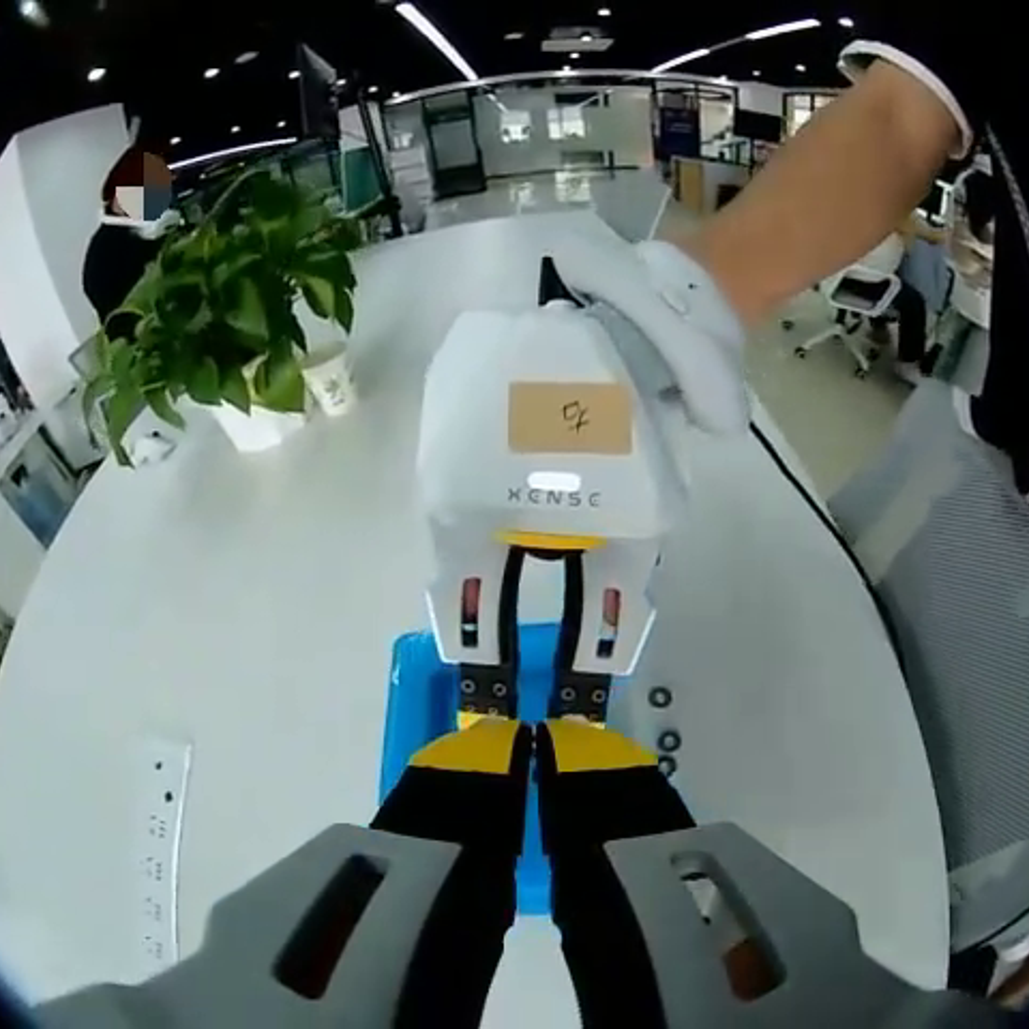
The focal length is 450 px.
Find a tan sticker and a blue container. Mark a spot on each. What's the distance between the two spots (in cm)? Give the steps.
Tan sticker: pixel (552, 416), depth: about 8.9 cm
Blue container: pixel (423, 687), depth: about 28.2 cm
Gap in the image plane: about 15.3 cm
Depth gap = 28.2 - 8.9 = 19.3 cm
Total distance = sqrt(gap in the image plane^2 + depth gap^2) = sqrt(15.3^2 + 19.3^2) = 24.6 cm
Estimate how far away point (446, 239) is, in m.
1.20
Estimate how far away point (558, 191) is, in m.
3.92
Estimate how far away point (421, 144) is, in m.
4.20
